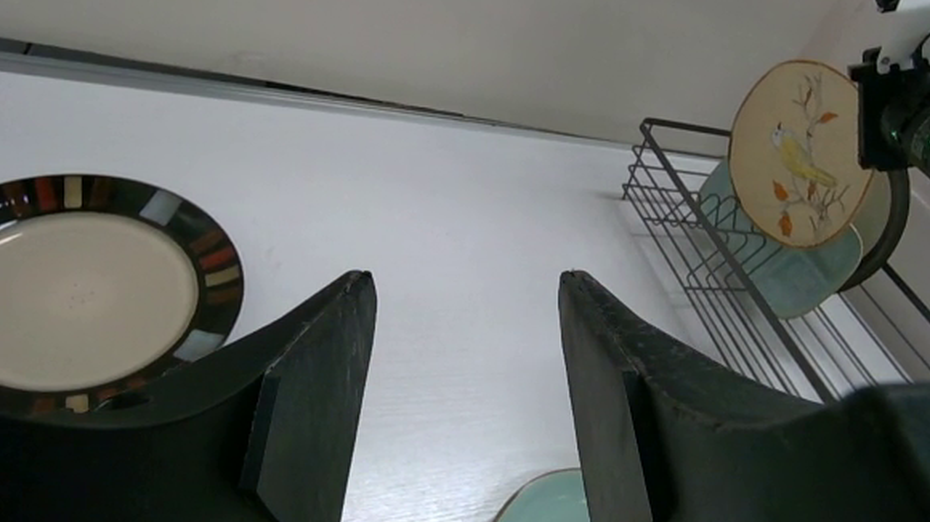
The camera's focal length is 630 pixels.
### Would moving the gripper 11 centimetres in its pointing direction leave it still before the plate located at (108, 279)? True or false?
True.

### quick check: the plate located at (108, 279) left or right of the tool tip
The plate located at (108, 279)? left.

